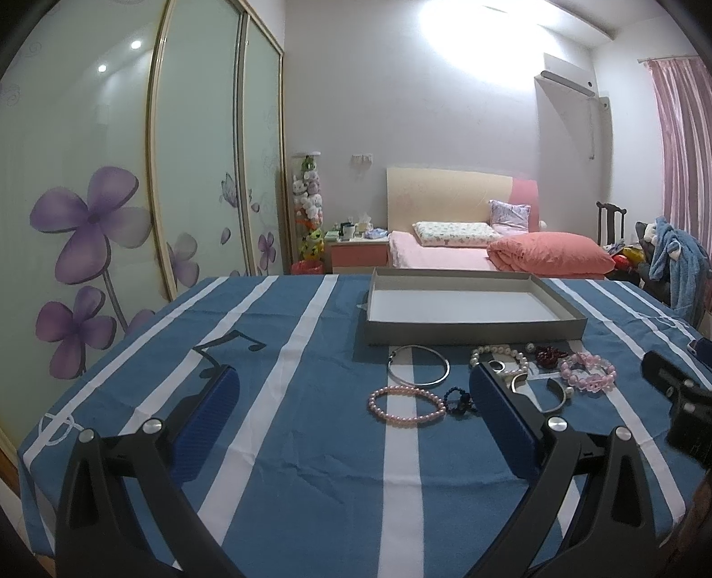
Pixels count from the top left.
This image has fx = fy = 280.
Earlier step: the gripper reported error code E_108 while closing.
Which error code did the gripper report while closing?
Error code E_108
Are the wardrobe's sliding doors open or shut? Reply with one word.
Shut
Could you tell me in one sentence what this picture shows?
A robot gripper is over a table with a blue and white striped cloth, where bracelets and hair ties lie near a shallow box, with a bed and a flower-decorated wardrobe in the background.
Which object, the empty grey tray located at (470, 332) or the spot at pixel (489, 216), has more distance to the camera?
the spot at pixel (489, 216)
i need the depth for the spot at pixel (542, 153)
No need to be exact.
203 centimetres
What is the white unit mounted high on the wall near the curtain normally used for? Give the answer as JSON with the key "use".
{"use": "cooling or heating the air in a room"}
